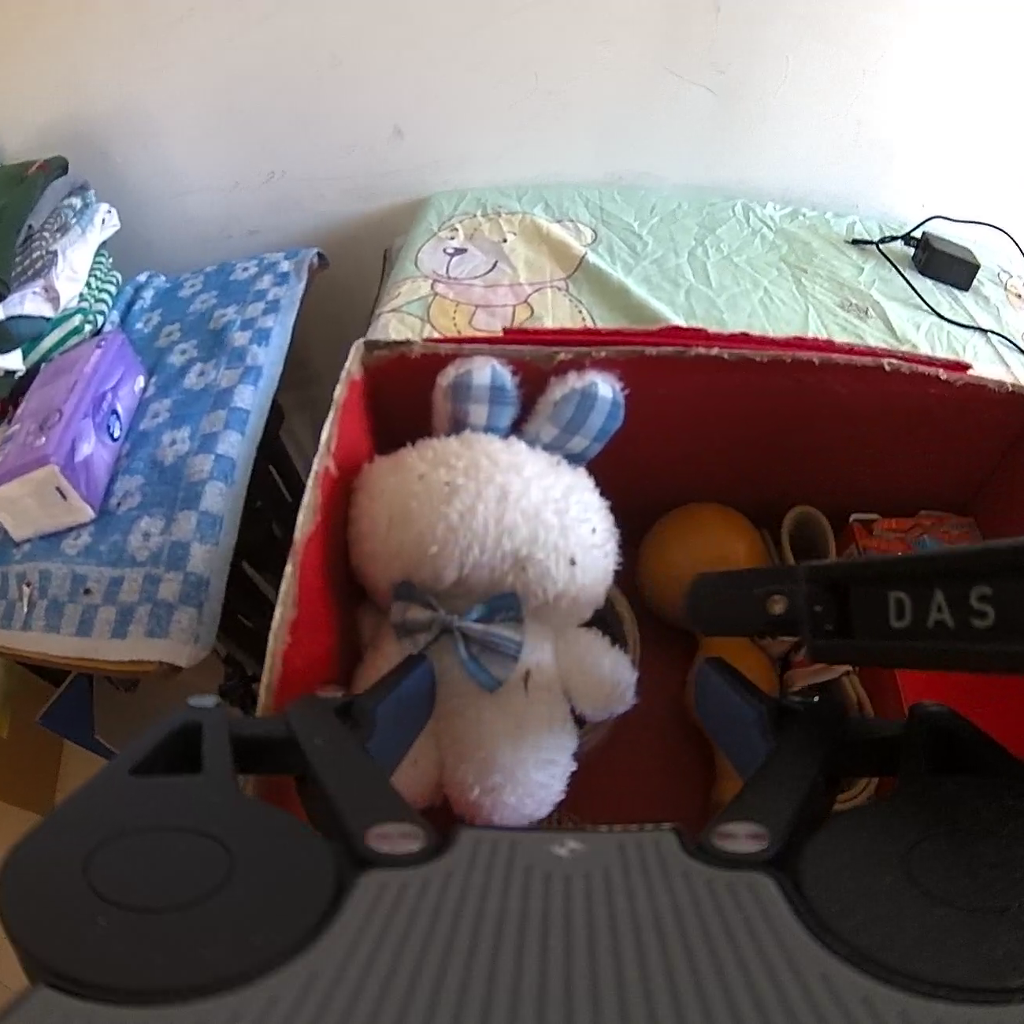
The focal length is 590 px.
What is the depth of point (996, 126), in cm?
41.5
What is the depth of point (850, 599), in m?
0.088
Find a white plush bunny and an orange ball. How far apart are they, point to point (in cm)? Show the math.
White plush bunny: at (480, 531), depth ≈ 15.2 cm
Orange ball: at (695, 538), depth ≈ 23.5 cm
Gap across the image ≈ 7.4 cm
Depth gap = 23.5 − 15.2 = 8.3 cm
Distance = √(gap across the image² + depth gap²) = √(7.4² + 8.3²) = 11.1 cm
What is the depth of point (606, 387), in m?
0.194
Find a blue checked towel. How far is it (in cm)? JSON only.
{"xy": [130, 584], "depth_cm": 28.6}
